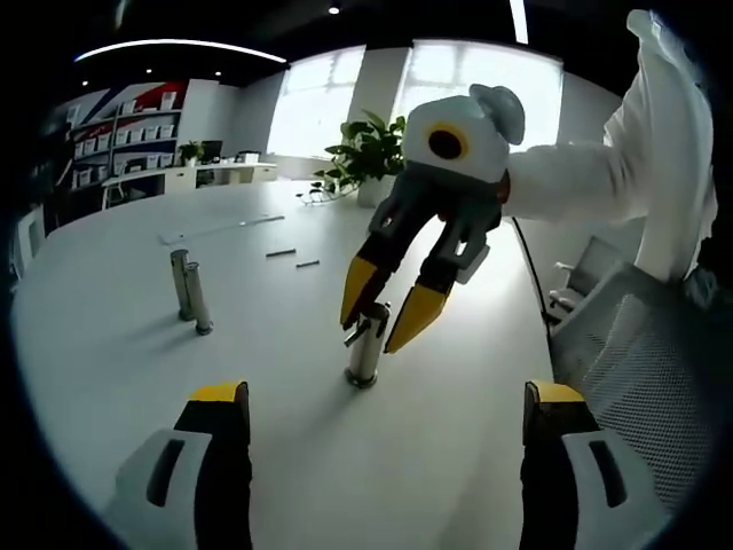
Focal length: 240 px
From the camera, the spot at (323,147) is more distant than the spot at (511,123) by 2.95 m.
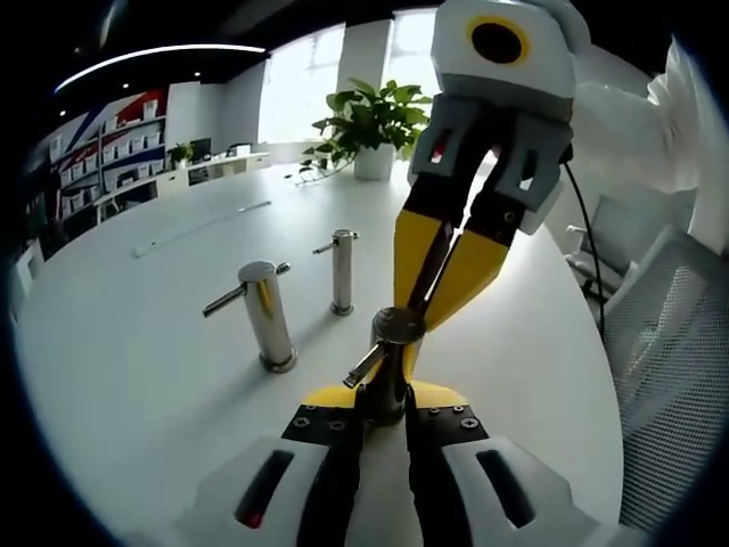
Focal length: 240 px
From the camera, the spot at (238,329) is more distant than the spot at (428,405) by 0.07 m.
